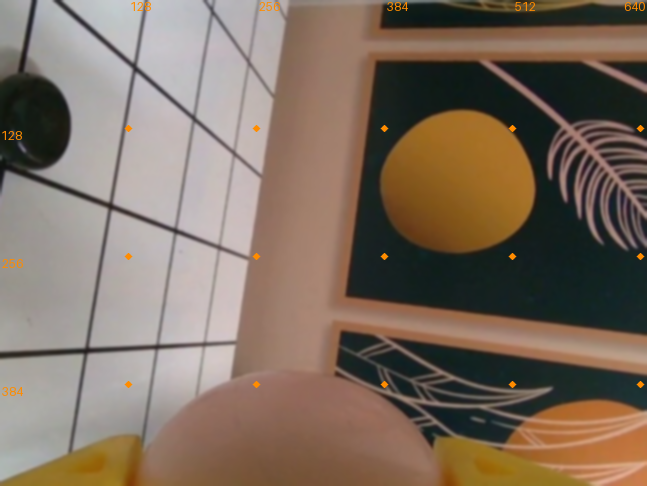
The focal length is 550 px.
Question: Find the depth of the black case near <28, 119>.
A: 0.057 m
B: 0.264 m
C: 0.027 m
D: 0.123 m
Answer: B: 0.264 m

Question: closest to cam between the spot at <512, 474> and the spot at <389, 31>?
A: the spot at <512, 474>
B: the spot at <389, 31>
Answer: A: the spot at <512, 474>

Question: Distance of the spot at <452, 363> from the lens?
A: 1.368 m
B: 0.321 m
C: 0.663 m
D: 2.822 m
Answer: C: 0.663 m

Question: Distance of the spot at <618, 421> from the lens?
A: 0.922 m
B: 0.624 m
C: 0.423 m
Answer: B: 0.624 m

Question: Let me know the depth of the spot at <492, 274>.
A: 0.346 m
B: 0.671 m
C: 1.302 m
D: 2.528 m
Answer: B: 0.671 m

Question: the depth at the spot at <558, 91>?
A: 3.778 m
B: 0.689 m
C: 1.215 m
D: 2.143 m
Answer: B: 0.689 m

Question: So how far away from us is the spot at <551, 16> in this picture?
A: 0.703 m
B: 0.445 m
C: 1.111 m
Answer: A: 0.703 m

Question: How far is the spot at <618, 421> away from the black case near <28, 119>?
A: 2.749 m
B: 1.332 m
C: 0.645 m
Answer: C: 0.645 m

